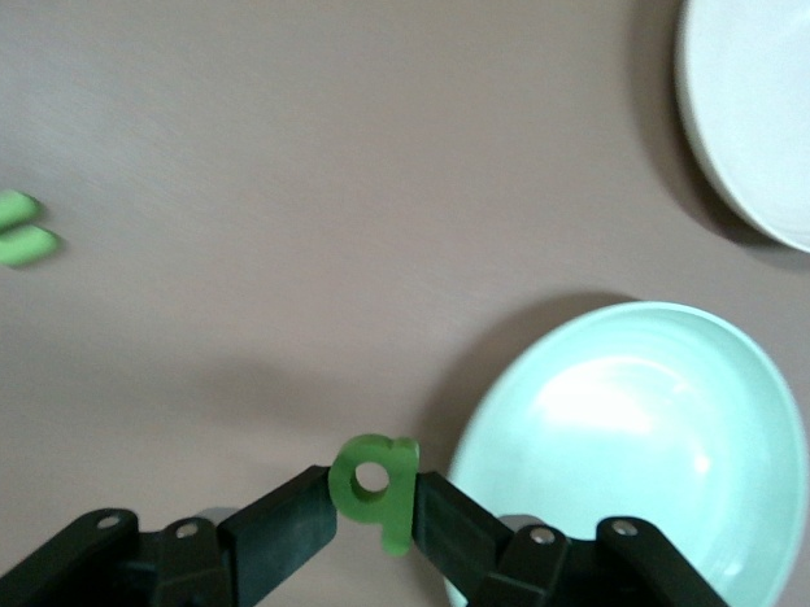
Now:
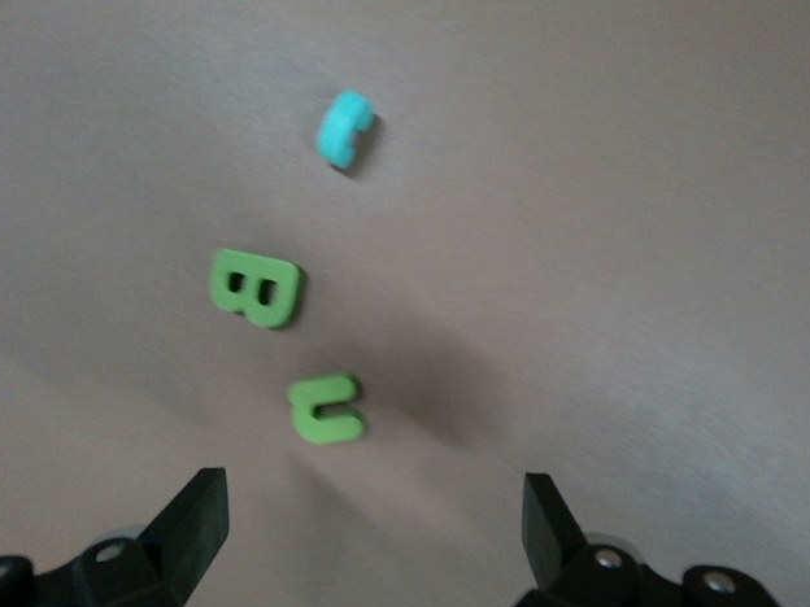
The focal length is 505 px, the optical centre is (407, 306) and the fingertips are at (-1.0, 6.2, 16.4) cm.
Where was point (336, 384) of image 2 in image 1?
[12, 203]
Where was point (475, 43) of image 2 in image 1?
out of view
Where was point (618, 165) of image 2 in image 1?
out of view
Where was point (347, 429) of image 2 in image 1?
[36, 242]
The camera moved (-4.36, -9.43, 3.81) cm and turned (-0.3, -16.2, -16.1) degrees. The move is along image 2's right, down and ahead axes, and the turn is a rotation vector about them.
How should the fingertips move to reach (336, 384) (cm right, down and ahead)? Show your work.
In image 1: (12, 203)
Lens distortion: small
Corrected for the turn = (12, 203) rotated by (0.3, 16.2, 16.1) degrees = (238, 143)
Disparity in y = 143 - 384 = -241 px
Pixels from centre = 143 - 306 = -163 px
Depth = (focal length * move down - pixels from centre * move ahead) / disparity = (505 * (-9.43) - (-163) * 3.81) / (-241) = (-4762.15 - (-621.03)) / (-241) = -4141.12 / (-241) = 17.2 cm
Right of the camera = (x - centre x) * depth / focal length = (336 - 407) * 17.2 / 505 = -2.4 cm
Down from the camera = (y - centre y) * depth / focal length = (384 - 306) * 17.2 / 505 = 2.7 cm
Offset = (right, down, depth) - fingertips = (-2.4, 2.7, 17.2) - (-1.0, 6.2, 16.4) = (-1.4, -3.5, 0.8) cm
If I closed now, would that point be between the fingertips? no
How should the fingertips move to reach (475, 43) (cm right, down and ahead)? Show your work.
In image 1: out of view, so can't triangulate
Depth by eye: about 17.6 cm
Right of the camera = (x - centre x) * depth / focal length = (475 - 407) * 17.6 / 505 = 2.4 cm
Down from the camera = (y - centre y) * depth / focal length = (43 - 306) * 17.6 / 505 = -9.2 cm
Offset = (right, down, depth) - fingertips = (2.4, -9.2, 17.6) - (-1.0, 6.2, 16.4) = (3.4, -15.4, 1.2) cm
If I closed now, would that point be between the fingertips? no
